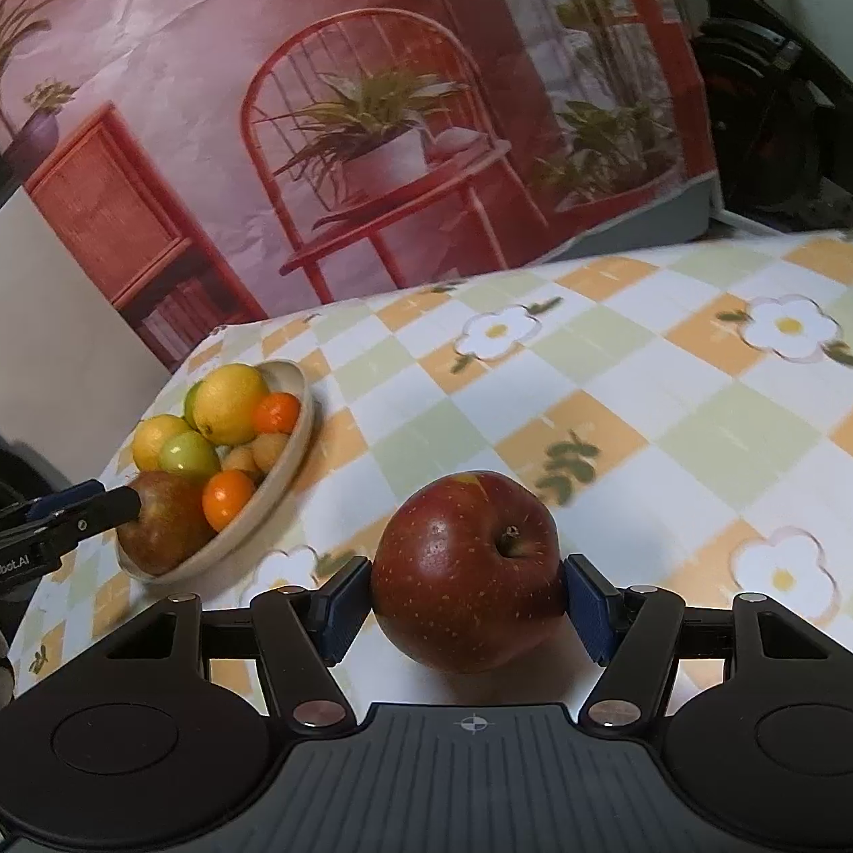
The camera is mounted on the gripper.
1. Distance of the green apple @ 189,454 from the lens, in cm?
about 30.2 cm
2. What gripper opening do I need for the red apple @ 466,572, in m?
about 0.051 m
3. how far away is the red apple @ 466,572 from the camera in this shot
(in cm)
about 11.8 cm
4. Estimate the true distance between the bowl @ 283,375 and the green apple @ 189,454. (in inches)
about 3.8 in
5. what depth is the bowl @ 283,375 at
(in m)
about 0.360 m
